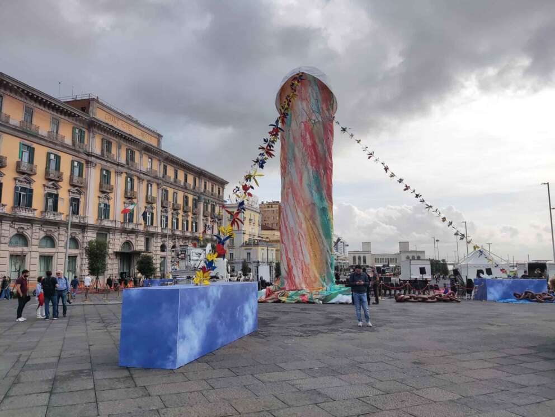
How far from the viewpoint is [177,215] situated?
187ft

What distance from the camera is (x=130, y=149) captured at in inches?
1869

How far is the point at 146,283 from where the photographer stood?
33812mm

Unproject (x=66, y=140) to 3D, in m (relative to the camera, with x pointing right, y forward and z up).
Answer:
(-19.99, 38.75, 6.38)

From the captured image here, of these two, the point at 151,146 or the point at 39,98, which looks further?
the point at 151,146

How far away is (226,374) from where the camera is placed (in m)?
5.88

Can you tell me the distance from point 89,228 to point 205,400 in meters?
40.7

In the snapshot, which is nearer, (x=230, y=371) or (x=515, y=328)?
(x=230, y=371)

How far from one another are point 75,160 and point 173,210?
1762 cm

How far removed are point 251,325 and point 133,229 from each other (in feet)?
133

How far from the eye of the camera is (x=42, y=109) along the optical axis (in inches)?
1423

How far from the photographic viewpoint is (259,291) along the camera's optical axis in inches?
824

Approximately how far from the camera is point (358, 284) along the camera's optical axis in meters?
10.9

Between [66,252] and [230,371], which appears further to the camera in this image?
[66,252]

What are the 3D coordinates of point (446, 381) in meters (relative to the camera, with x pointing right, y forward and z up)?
(2.26, 5.48, -2.32)

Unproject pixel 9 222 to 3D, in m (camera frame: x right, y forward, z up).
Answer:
(-21.73, 33.16, -1.16)

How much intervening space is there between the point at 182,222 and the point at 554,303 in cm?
4756

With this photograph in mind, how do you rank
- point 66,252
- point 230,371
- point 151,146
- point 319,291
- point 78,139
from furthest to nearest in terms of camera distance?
1. point 151,146
2. point 78,139
3. point 66,252
4. point 319,291
5. point 230,371

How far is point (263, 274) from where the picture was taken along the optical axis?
3478 cm

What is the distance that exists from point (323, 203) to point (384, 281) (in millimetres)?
15078

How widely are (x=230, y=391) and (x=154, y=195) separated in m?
49.5

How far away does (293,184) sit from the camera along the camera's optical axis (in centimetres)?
1978

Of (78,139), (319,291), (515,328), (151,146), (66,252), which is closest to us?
(515,328)
